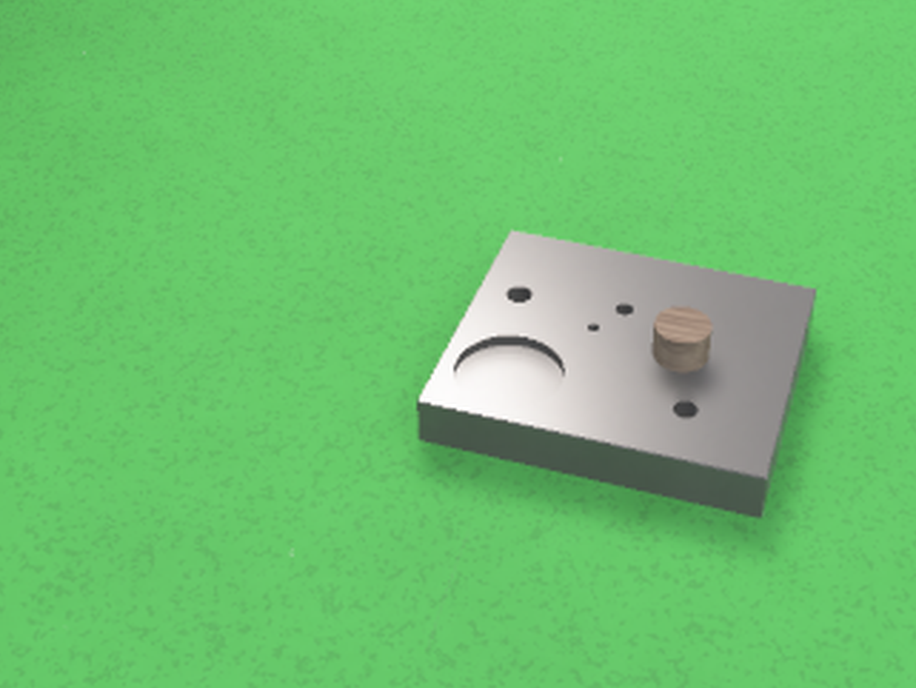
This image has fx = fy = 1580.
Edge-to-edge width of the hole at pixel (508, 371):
0.04 meters
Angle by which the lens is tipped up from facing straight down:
50°
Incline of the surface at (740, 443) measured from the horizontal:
0°
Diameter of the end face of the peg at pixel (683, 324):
0.02 meters
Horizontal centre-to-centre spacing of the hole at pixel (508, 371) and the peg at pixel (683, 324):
0.07 meters
